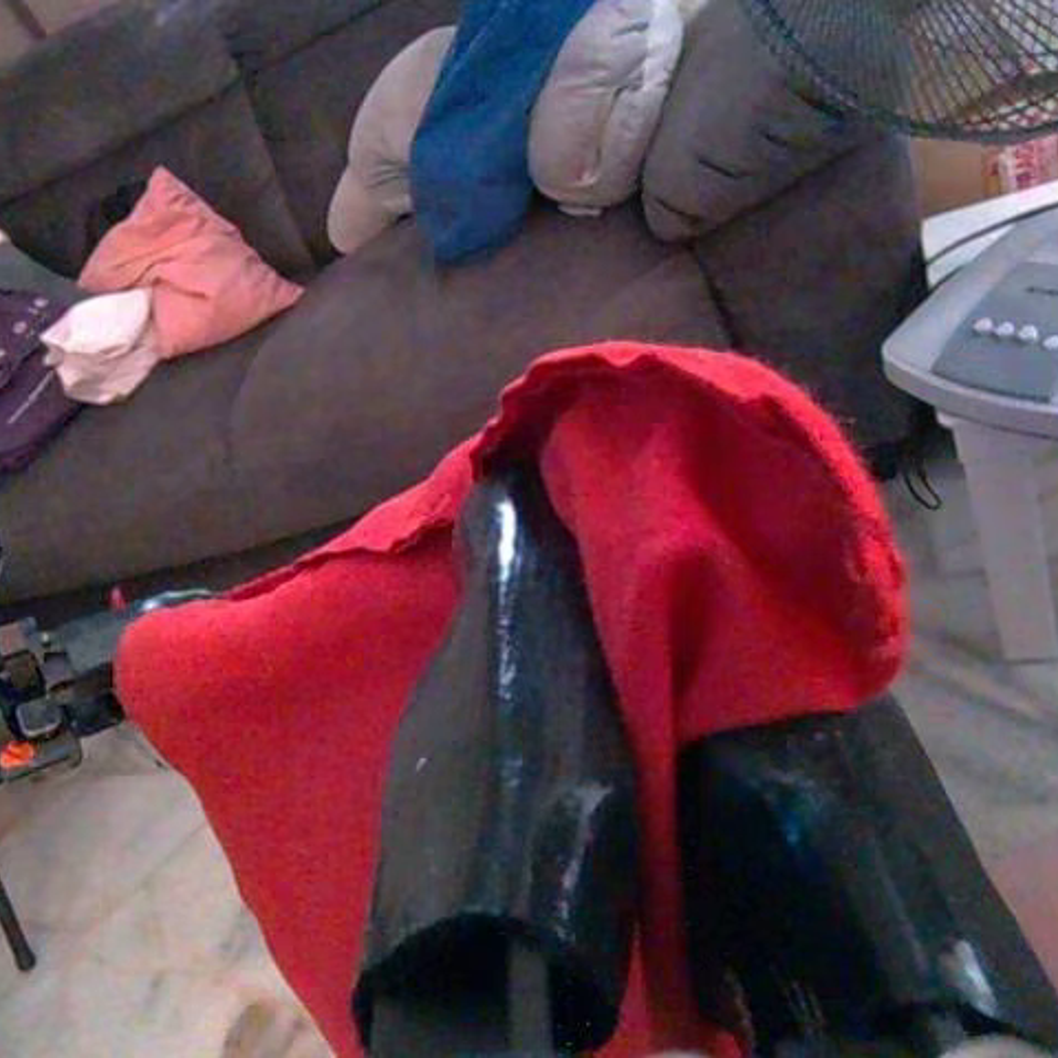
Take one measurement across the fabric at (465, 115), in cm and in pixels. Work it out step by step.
Actual span ≈ 12.8 cm
Edges: (427, 104), (526, 134)
Span in pixels = √((526 − 427)² + (134 − 104)²) = 103 px
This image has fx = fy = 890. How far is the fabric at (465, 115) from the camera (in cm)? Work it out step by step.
Distance = focal length × actual span / span in pixels = 890 × 12.8 / 103 = 110.6 cm
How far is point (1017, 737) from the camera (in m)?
0.872
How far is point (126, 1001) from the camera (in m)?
1.099
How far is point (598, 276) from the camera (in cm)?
101.8
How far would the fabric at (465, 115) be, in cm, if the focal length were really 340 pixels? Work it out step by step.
Distance = focal length × actual span / span in pixels = 340 × 12.8 / 103 = 42.3 cm
